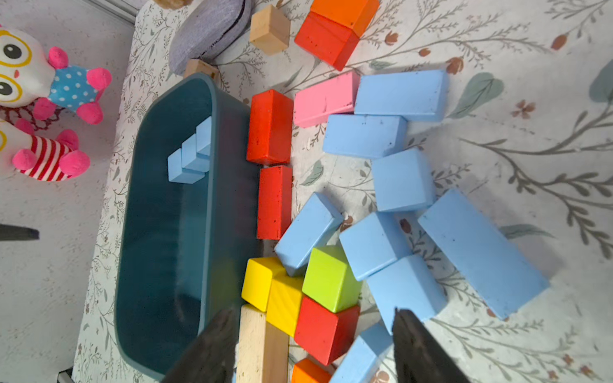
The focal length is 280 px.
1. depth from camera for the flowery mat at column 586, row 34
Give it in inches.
I'd estimate 5.4 inches.
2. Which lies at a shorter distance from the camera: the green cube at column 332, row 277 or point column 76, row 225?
It's the green cube at column 332, row 277.
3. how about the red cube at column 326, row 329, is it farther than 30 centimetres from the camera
No
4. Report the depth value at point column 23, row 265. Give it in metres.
That's 0.546 metres.
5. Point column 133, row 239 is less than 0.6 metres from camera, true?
Yes
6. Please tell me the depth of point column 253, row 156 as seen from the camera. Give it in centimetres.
It's roughly 25.3 centimetres from the lens.
